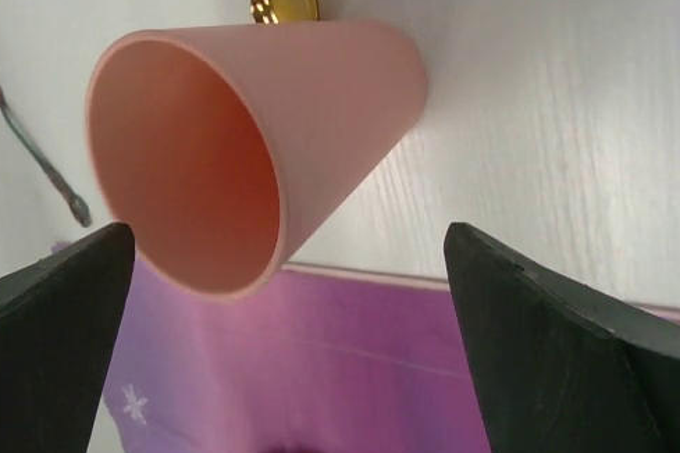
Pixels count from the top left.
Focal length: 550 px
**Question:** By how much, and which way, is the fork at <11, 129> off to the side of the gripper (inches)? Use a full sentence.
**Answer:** With respect to the gripper tips, the lateral displacement of the fork at <11, 129> is 10.2 inches left.

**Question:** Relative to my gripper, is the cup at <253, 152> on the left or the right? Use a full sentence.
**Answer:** Horizontally, the cup at <253, 152> is offset from the gripper to the left.

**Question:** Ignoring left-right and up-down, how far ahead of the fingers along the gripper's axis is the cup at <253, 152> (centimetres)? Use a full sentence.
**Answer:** To be level with the cup at <253, 152>, the gripper must still advance 7.1 centimetres.

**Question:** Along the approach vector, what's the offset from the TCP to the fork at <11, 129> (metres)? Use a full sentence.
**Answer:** Along where the gripper points, the separation between its tips and the fork at <11, 129> is 0.253 metres.

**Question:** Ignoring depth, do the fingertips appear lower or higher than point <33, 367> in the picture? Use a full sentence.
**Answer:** In the picture, the fingertips appear higher than point <33, 367>.

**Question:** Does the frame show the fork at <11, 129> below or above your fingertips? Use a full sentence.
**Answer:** In the frame, the fork at <11, 129> is above the fingertips.

